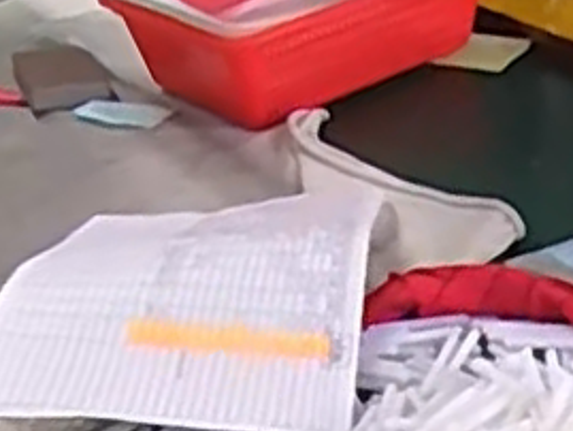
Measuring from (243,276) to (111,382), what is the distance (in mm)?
102

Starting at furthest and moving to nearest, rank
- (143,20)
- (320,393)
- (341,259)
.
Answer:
(143,20), (341,259), (320,393)

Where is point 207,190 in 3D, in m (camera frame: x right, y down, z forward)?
(-0.057, -0.018, 0.909)

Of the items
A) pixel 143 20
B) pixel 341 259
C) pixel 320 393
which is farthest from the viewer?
pixel 143 20

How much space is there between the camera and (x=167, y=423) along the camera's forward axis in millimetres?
637

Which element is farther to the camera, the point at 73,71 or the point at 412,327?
the point at 73,71

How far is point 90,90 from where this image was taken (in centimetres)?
106.9

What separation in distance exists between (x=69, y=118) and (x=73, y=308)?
0.373 meters

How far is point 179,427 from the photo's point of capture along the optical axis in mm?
650

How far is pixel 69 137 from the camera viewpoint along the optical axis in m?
1.029

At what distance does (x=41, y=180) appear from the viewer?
0.948 metres

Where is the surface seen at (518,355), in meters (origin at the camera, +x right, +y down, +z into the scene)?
(0.126, 0.076, 0.678)

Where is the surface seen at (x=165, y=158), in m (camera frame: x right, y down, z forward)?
(-0.094, -0.044, 0.975)

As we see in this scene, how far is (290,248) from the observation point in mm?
737

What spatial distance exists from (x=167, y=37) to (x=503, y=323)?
42.6cm

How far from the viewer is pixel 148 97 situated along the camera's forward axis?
1.071 metres

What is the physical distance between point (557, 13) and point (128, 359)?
639mm

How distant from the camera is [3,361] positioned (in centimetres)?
67.7

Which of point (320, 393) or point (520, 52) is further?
point (520, 52)

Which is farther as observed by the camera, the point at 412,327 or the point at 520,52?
the point at 520,52

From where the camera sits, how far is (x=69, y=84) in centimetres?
106.7

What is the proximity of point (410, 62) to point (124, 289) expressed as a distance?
42.5 centimetres

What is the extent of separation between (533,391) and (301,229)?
7.68 inches
